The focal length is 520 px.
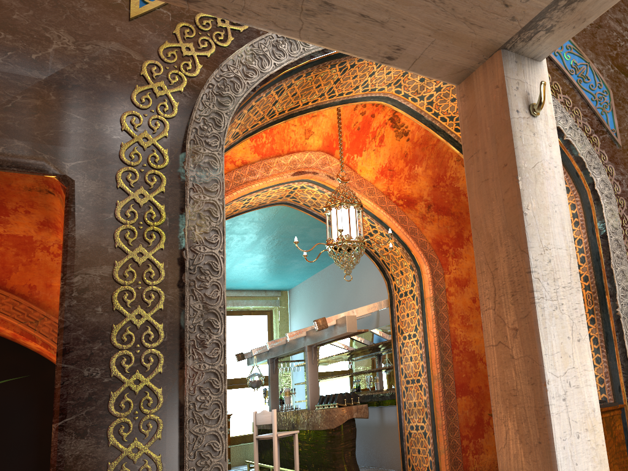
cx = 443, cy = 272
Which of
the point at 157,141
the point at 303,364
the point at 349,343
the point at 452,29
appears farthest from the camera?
the point at 303,364

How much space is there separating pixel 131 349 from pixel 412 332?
548 centimetres

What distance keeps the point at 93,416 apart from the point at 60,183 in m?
1.24

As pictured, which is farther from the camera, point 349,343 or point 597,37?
point 349,343

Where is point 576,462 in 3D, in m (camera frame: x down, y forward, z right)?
(0.53, 1.47, 0.39)

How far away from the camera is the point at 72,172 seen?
2794mm

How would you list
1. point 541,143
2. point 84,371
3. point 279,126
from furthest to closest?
1. point 279,126
2. point 84,371
3. point 541,143

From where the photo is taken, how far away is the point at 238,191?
646 centimetres

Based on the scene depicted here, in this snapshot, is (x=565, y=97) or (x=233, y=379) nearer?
(x=565, y=97)

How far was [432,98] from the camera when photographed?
5.36 m

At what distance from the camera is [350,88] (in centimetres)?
487

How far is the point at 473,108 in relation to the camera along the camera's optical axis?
1803mm

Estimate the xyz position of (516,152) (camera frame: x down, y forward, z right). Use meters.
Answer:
(-0.38, 1.63, 0.23)

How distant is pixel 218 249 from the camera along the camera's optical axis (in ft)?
9.90

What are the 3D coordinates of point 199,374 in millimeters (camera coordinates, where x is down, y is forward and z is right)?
(550, 2831, -1296)

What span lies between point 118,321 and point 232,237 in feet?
23.3

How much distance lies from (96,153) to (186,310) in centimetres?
101

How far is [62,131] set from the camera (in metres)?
2.81

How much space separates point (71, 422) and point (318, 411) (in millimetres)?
5946

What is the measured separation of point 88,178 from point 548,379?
2727 millimetres

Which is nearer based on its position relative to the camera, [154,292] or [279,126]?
[154,292]

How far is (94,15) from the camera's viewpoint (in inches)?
119

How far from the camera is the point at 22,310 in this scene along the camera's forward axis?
5051mm
